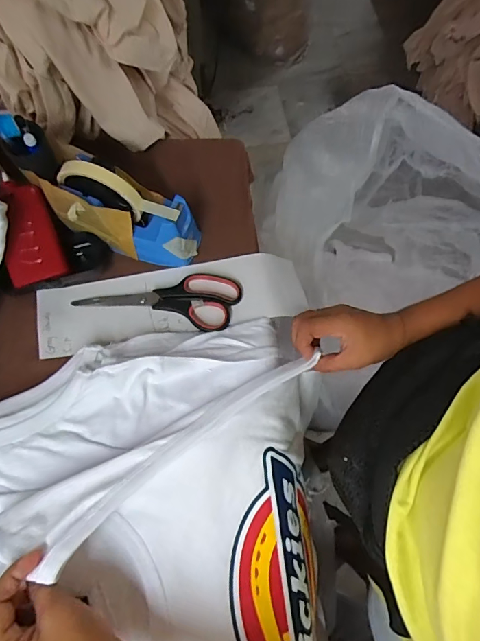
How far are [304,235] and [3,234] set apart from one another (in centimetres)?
41.3

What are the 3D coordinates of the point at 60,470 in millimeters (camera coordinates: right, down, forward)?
(-163, 136, 369)

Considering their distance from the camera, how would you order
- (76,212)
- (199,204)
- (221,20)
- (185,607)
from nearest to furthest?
(185,607), (76,212), (199,204), (221,20)

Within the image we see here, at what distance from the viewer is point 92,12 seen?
14.68 inches

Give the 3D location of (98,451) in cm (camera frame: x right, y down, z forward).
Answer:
(-13.1, 12.2, 37.7)

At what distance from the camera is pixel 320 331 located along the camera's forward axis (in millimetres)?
404

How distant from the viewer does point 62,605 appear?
0.959 ft

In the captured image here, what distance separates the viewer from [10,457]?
0.374 m

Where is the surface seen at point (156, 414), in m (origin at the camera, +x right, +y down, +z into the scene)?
(-0.081, 0.090, 0.390)

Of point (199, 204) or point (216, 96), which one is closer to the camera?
point (199, 204)

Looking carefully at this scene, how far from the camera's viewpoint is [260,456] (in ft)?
1.256

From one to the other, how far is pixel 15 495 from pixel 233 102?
146.2 cm

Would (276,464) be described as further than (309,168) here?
No

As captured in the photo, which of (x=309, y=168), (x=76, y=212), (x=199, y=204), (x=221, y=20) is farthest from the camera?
(x=221, y=20)

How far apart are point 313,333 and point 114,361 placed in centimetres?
19.7

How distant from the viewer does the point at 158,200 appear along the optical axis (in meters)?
0.452

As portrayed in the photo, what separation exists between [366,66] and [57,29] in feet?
4.181

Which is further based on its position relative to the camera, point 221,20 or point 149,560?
point 221,20

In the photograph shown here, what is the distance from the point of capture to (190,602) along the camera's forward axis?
33.9cm

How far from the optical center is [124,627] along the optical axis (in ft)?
1.076

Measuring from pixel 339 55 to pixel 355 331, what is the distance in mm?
1502

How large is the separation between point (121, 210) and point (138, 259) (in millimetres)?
67

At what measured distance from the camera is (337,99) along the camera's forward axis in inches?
55.89
